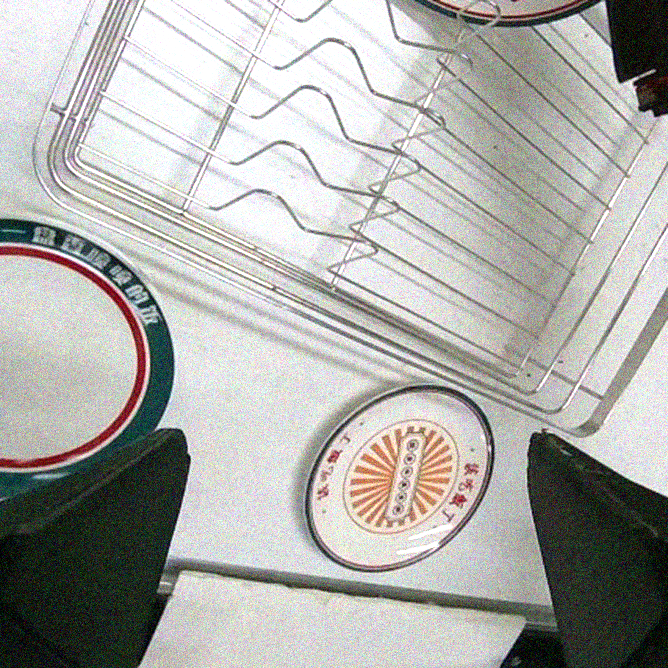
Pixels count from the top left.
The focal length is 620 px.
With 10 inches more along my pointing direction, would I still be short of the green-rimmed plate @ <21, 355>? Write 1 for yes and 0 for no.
0

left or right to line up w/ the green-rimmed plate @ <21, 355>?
left

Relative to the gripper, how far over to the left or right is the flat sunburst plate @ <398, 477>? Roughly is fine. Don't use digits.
one inch to the right

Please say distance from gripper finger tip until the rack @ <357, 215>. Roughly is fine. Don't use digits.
thirteen inches

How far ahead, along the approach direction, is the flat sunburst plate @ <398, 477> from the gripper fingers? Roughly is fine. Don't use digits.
eight inches

